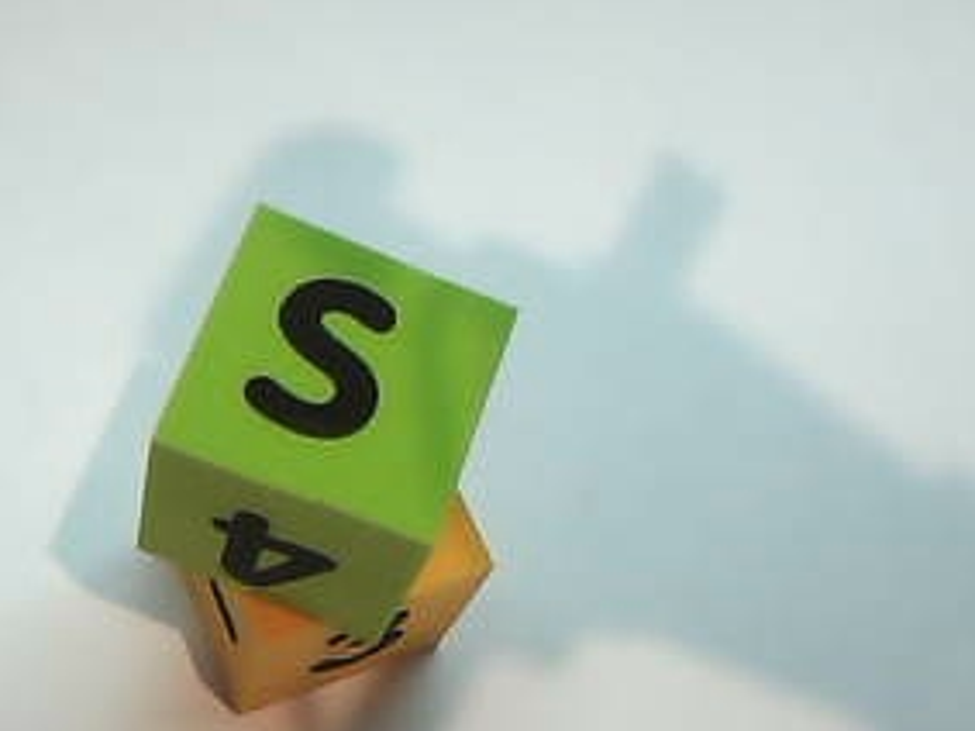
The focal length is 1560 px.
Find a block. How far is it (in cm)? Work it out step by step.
Position in the image: (325, 401)
Endpoints: (254, 588), (391, 256)
Apparent size = √((391 − 254)² + (588 − 256)²) = 359 px
True size ≈ 6.7 cm
Depth = focal length × true size ÷ apparent size = 1560 × 6.7 ÷ 359 = 29.1 cm
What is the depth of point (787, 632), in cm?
37.6
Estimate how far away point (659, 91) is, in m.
0.44
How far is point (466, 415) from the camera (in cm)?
27.1
